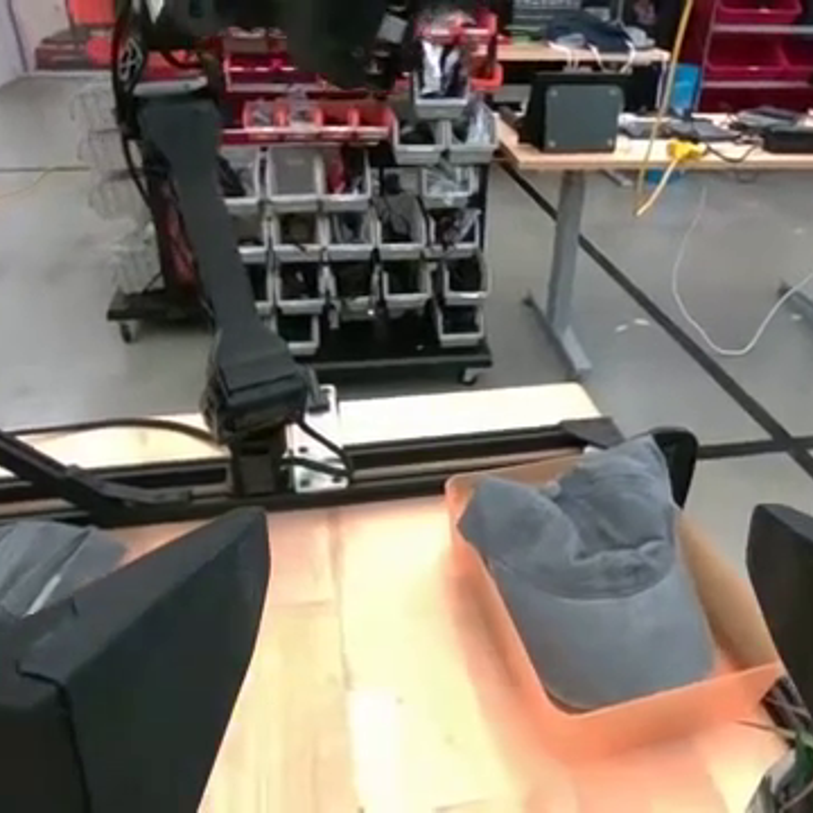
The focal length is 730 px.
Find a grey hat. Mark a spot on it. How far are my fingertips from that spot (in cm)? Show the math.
Where the fingertips would meet: at (505, 535), depth ≈ 10.9 cm
Grey hat: at (574, 540), depth ≈ 54.1 cm
Forward = object depth - fingertip depth = 54.1 - 10.9 = 43.2 cm
Right of the fingertips ≈ 9.4 cm
Down from the fingertips ≈ 7.8 cm
Total distance = √(forward² + right² + down²) = √(43.2² + 9.4² + 7.8²) = 44.9 cm
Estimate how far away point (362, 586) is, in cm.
62.7
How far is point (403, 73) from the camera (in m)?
0.34
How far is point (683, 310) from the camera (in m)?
3.16
